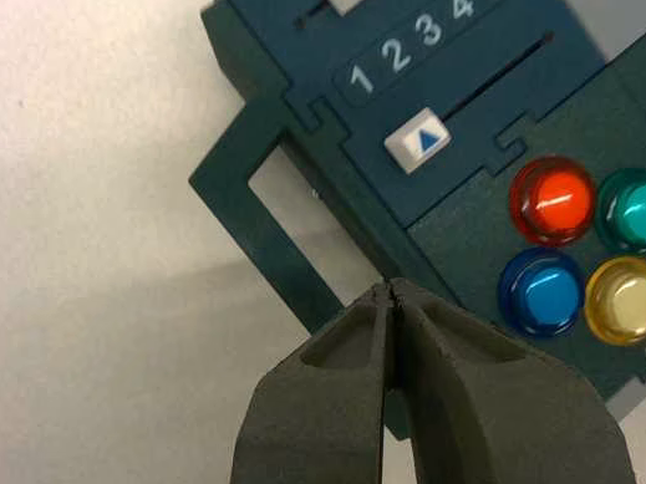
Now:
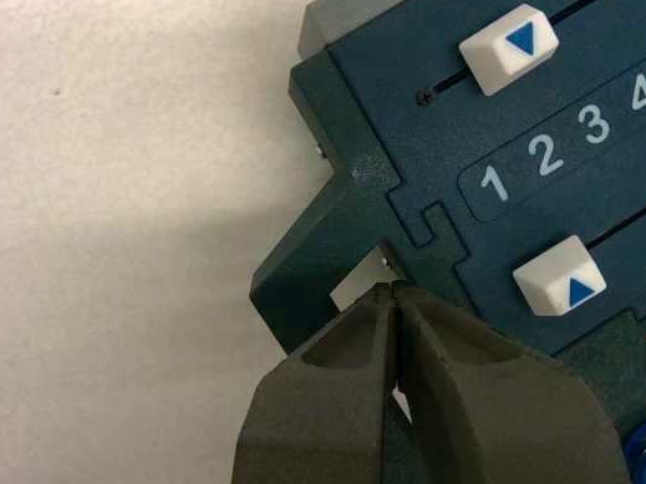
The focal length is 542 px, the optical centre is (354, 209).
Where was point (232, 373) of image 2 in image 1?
[153, 341]
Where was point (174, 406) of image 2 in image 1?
[107, 377]
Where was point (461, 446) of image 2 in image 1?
on the gripper
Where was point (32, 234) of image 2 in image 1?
out of view
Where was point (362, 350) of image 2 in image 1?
on the gripper
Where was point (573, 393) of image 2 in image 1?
on the gripper
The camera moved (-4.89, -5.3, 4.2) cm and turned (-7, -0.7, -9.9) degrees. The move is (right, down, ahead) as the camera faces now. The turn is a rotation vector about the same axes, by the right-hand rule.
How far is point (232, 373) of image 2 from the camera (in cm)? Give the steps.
Same point in image 1: (153, 341)
Lens distortion: small
Without the rotation = (153, 341) rotated by (7, 0.7, 9.9) degrees = (150, 238)
Parallax in y = 238 - 373 = -135 px
Pixels from centre = 238 - 209 = 29 px
Depth = (focal length * move down - pixels from centre * move ahead) / parallax = (542 * (-5.3) - 29 * 4.2) / (-135) = (-2872.6 - 121.8) / (-135) = -2994.4 / (-135) = 22.2 cm
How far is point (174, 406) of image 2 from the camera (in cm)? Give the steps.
Same point in image 1: (107, 377)
Lens distortion: small
Without the rotation = (107, 377) rotated by (7, 0.7, 9.9) degrees = (102, 264)
Parallax in y = 264 - 406 = -142 px
Pixels from centre = 264 - 209 = 55 px
Depth = (focal length * move down - pixels from centre * move ahead) / parallax = (542 * (-5.3) - 55 * 4.2) / (-142) = (-2872.6 - 231) / (-142) = -3103.6 / (-142) = 21.9 cm
